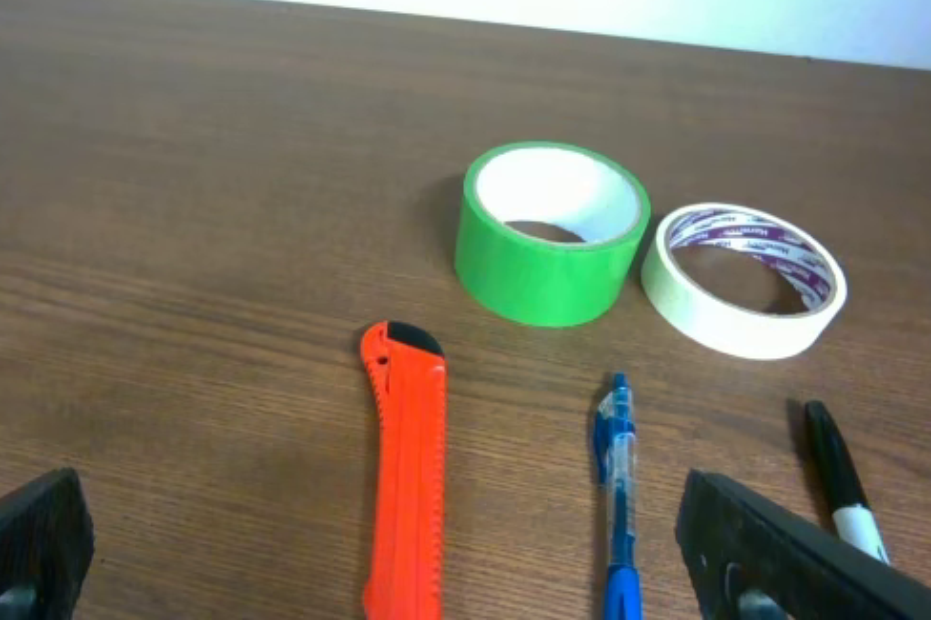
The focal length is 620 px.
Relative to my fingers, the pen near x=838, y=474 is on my right.
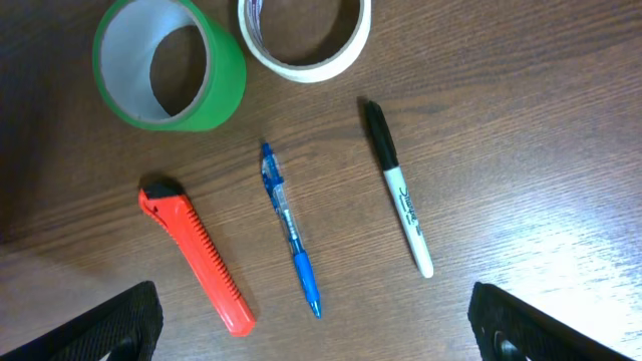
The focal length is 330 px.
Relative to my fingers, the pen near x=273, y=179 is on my left.
